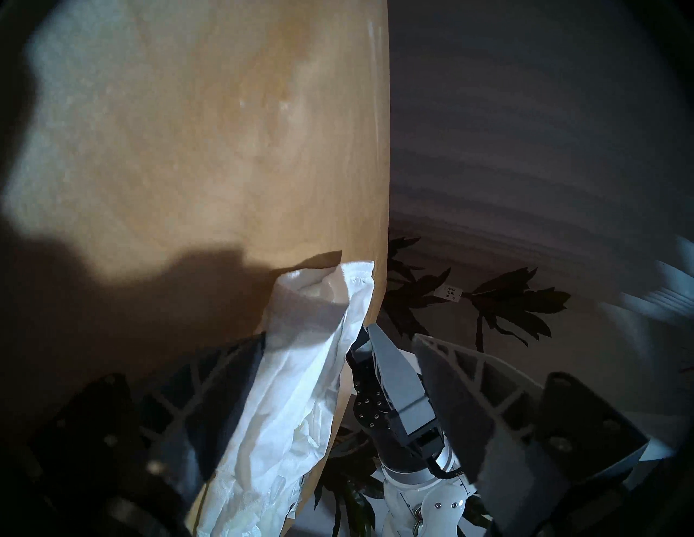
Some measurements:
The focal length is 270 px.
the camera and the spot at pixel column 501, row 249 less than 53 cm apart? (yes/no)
no
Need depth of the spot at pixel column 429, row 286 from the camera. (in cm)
Roughly 125.7 cm from the viewpoint.
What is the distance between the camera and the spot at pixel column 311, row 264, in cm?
Close to 17.6 cm.
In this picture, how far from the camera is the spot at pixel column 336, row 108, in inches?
About 5.6 in from the camera.
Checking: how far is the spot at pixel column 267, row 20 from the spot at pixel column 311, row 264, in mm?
Roughly 130 mm in a straight line.
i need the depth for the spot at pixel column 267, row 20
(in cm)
Around 7.4 cm.
